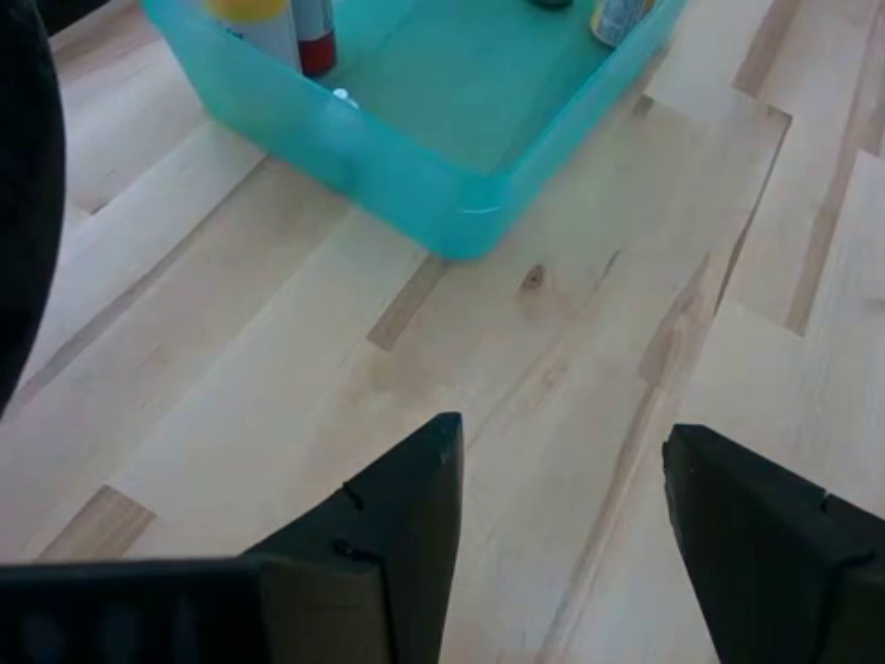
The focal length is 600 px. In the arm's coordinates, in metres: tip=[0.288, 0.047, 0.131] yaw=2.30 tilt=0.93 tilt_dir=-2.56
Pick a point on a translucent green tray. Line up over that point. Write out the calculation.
Translucent green tray: at (483, 80)
Spot straight below the gripper: (479, 576)
Offset right in the image ≈ -0.009 m
Offset up in the image ≈ 0.262 m
Image right, in the arm's axes = (cos(yaw), sin(yaw)) = (cos(2.30), sin(2.30)) = (-0.666, 0.746)
Image up, in the arm's axes = (-sin(yaw), cos(yaw)) = (-0.746, -0.666)
Move = offset right × image right + offset up × image up = -0.009 × (-0.666, 0.746) + 0.262 × (-0.746, -0.666) = (-0.189, -0.181) m
Target = tip + move = (0.288, 0.047) + (-0.189, -0.181) = (0.099, -0.134) m
Distance to move = √((-0.189)² + (-0.181)²) = 0.262 m
Lined up before moving (within 0.02 m)? 0.262 ≥ 0.02, so no
